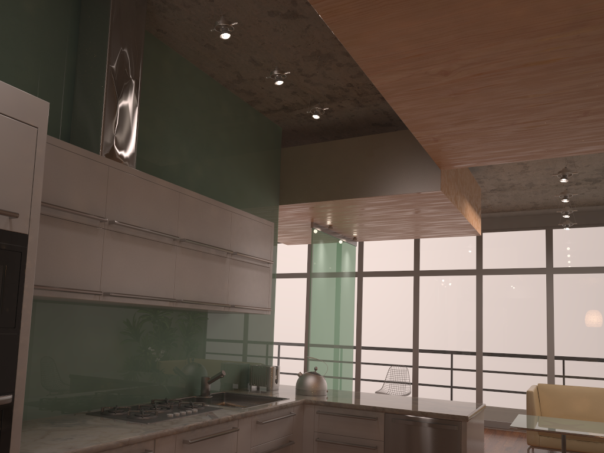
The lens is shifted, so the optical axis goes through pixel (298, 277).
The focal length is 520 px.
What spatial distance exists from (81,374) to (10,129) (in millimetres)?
1571

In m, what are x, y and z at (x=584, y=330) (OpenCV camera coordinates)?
(4.18, 0.77, 7.61)

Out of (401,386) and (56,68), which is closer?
(56,68)

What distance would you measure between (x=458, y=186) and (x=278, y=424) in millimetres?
2916

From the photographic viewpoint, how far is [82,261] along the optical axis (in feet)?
8.44

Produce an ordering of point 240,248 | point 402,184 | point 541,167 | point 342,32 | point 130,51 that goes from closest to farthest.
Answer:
point 342,32 → point 130,51 → point 240,248 → point 402,184 → point 541,167

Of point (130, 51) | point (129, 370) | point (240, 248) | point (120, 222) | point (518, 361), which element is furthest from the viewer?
point (518, 361)

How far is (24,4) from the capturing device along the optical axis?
2734mm

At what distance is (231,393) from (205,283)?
115 centimetres

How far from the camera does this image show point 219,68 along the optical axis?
400 cm

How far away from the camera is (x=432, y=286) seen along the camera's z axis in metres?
8.71

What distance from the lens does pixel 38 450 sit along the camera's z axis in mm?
2090

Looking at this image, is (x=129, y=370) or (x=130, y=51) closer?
(x=130, y=51)

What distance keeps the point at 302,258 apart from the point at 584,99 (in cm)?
713

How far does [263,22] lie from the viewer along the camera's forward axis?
3380 millimetres

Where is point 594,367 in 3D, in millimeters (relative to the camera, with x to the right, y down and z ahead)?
(4265, 1307, 7501)

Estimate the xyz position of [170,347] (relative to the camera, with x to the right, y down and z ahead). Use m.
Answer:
(-0.91, 0.50, 3.68)

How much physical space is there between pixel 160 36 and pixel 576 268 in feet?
22.1

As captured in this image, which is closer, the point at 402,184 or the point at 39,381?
the point at 39,381

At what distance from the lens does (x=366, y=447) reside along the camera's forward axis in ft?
11.9

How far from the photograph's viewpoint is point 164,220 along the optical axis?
122 inches

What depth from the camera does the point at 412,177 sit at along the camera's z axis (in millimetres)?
4482

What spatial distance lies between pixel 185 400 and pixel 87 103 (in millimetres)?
2087
